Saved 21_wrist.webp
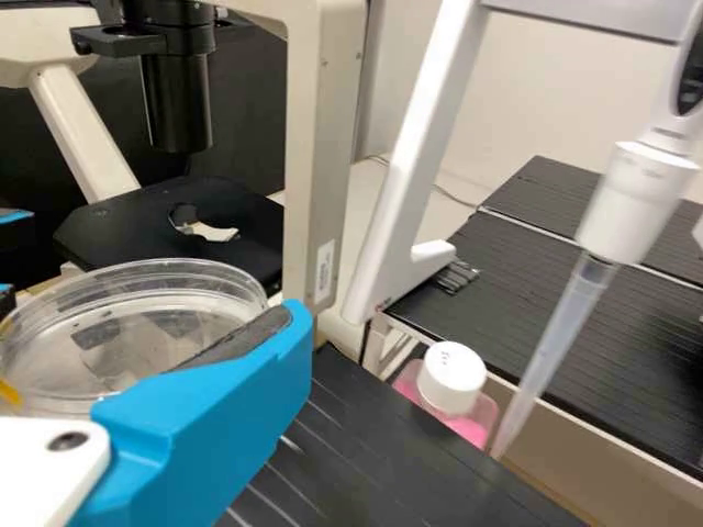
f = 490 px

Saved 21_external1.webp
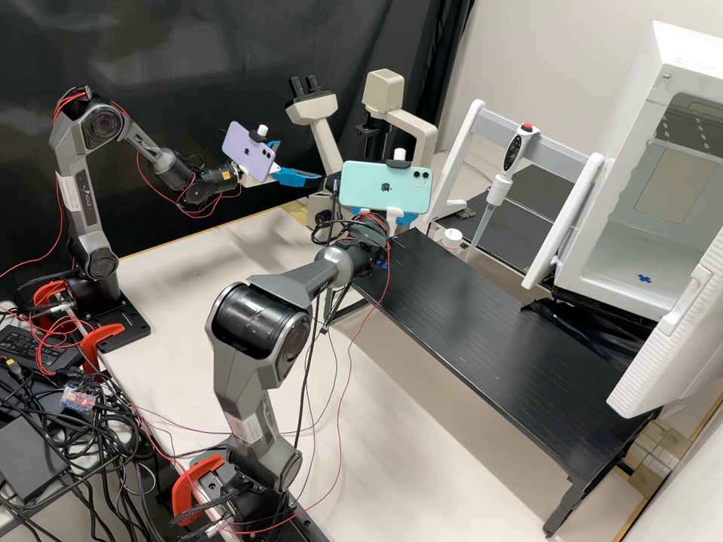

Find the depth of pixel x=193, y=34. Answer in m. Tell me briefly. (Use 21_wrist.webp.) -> Estimated at 0.334 meters.
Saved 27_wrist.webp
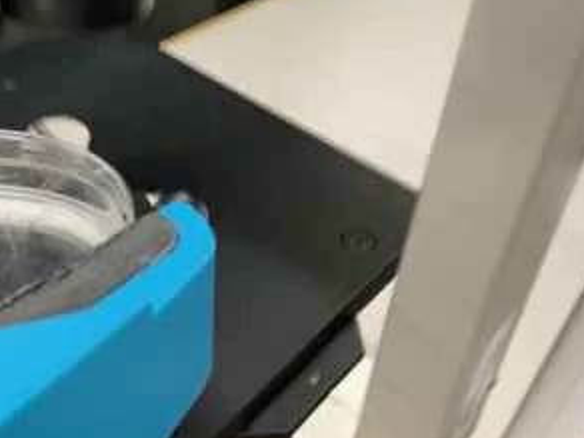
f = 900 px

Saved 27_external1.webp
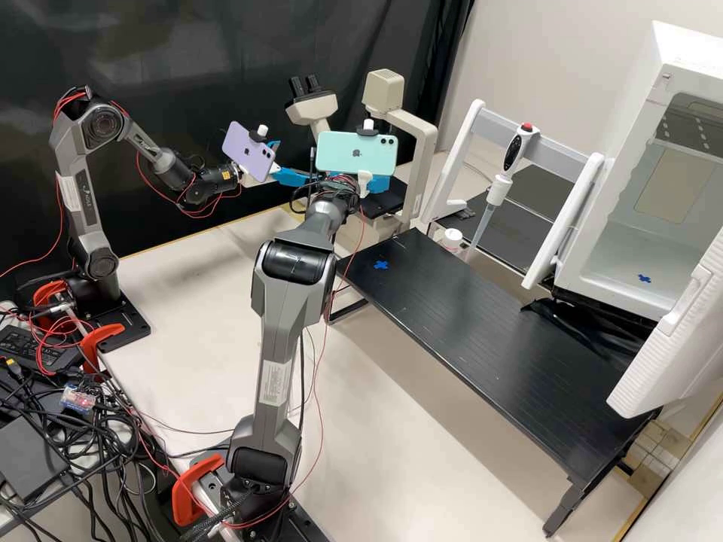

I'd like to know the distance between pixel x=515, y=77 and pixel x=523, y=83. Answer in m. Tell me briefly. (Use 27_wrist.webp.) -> Just about 0.002 meters.
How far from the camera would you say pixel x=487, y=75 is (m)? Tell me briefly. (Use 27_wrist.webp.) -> About 0.173 meters from the camera.
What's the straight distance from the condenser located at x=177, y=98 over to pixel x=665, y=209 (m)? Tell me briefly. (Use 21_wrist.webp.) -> Roughly 0.313 meters in a straight line.
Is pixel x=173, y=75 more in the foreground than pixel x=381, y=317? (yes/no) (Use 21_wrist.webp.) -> yes
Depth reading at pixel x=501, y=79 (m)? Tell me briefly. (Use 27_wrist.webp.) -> 0.172 meters from the camera.
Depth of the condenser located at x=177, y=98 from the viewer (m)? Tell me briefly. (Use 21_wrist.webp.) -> 0.356 meters.
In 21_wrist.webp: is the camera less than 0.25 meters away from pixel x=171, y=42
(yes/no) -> no
